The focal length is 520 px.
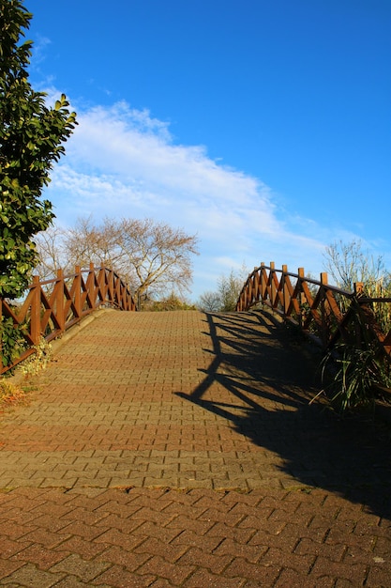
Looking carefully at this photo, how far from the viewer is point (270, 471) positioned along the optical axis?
413 centimetres

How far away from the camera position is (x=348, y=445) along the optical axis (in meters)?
4.70

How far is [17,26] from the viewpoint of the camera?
591cm

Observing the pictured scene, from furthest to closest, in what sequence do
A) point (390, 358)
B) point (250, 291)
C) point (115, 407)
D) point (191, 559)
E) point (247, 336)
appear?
point (250, 291) > point (247, 336) > point (115, 407) > point (390, 358) > point (191, 559)

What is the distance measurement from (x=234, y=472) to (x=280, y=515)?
782 millimetres

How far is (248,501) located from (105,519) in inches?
38.6

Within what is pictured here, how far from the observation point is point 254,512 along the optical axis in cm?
338

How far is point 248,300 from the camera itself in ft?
56.3

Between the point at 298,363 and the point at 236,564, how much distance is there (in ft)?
17.3

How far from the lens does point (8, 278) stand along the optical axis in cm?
636

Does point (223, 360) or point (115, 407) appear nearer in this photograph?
point (115, 407)

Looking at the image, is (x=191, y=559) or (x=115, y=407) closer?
(x=191, y=559)

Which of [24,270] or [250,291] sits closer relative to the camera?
[24,270]

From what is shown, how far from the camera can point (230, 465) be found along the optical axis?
4.25 metres

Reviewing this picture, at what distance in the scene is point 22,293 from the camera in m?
6.80

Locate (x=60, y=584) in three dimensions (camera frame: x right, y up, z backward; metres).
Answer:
(-0.67, -1.45, -2.59)

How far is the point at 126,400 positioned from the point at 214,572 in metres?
3.67

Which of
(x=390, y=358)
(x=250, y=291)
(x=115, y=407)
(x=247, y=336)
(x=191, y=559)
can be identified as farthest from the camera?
(x=250, y=291)

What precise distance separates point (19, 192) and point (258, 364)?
13.6 ft

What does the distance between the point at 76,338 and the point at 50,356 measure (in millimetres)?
1770

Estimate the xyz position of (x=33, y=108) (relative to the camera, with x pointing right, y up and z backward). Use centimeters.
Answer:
(-191, 218, -610)

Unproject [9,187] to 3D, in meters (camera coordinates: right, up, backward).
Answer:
(-2.18, 1.25, -6.08)

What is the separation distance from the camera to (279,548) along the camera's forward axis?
2932 millimetres
